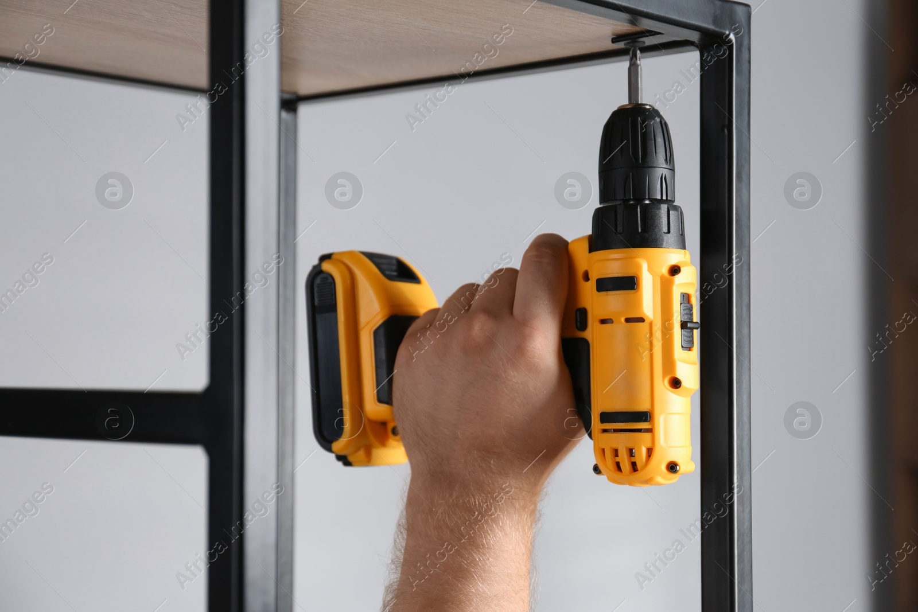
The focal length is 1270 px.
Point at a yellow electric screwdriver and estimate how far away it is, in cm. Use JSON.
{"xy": [634, 307], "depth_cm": 58.6}
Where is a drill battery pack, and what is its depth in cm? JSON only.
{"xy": [359, 350], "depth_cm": 71.6}
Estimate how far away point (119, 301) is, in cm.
90.6
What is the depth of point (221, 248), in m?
0.459
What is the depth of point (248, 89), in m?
0.460
